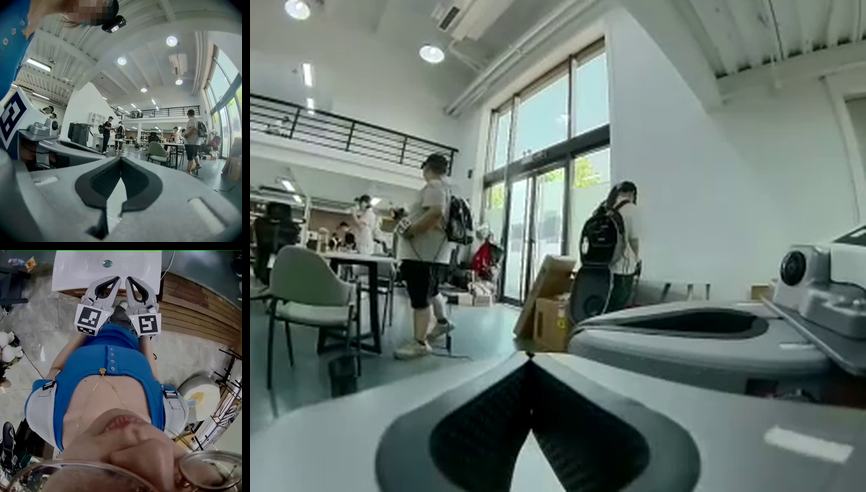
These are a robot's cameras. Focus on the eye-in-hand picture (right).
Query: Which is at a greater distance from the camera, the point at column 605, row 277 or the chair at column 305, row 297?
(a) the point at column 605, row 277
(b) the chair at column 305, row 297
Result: a
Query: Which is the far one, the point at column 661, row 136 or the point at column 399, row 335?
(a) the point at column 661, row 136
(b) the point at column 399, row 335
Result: a
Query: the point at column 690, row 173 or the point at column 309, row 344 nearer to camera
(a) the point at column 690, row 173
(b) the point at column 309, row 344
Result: b
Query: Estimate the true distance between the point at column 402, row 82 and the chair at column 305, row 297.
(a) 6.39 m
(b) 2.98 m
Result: a
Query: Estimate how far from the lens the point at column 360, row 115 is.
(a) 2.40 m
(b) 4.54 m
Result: b
